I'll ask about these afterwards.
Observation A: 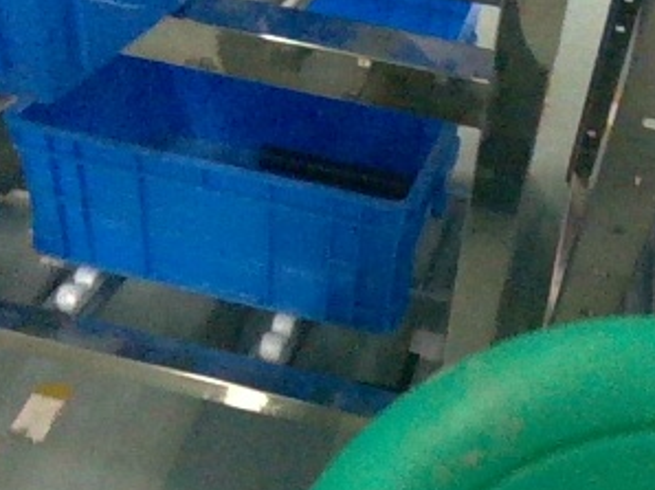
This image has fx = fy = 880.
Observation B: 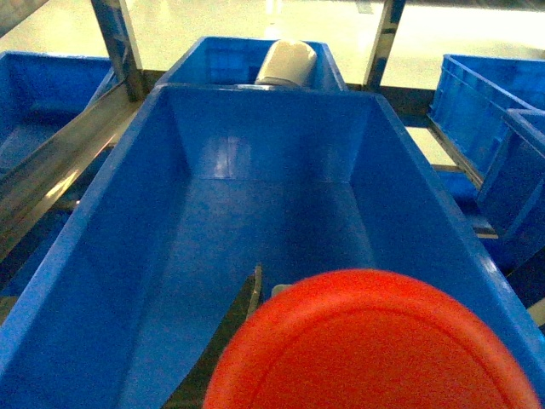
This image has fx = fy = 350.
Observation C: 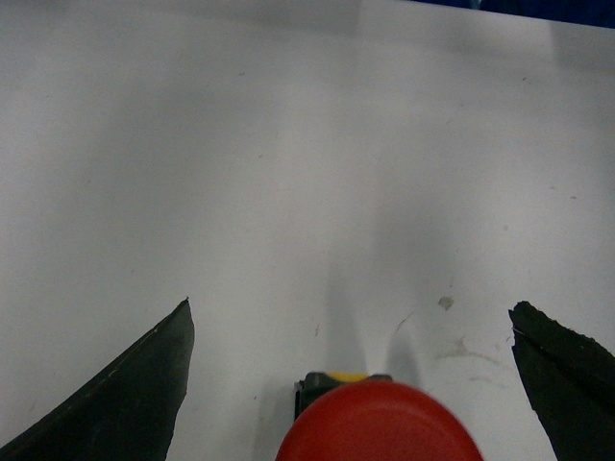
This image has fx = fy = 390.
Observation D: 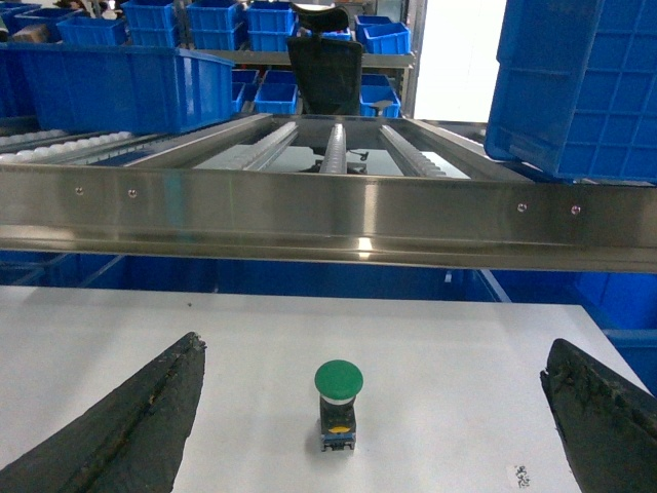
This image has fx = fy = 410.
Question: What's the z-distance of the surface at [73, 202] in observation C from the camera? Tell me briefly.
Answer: I'd say 16.0 cm.

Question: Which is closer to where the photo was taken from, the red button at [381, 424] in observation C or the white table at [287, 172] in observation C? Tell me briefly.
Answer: It's the red button.

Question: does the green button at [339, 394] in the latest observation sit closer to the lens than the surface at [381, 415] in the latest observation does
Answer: Yes.

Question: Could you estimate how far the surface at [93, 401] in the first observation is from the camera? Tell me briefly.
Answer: That's 124.5 cm.

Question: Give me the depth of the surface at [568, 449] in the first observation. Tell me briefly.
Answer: It's 8.5 cm away.

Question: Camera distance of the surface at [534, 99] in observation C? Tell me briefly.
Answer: It's roughly 19.8 cm from the lens.

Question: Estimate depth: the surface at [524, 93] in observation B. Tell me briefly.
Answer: It's 95.6 cm away.

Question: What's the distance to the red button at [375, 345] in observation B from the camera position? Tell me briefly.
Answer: Somewhere near 9.3 cm.

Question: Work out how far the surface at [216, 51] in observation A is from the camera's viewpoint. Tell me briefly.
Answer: It's 60.6 cm away.

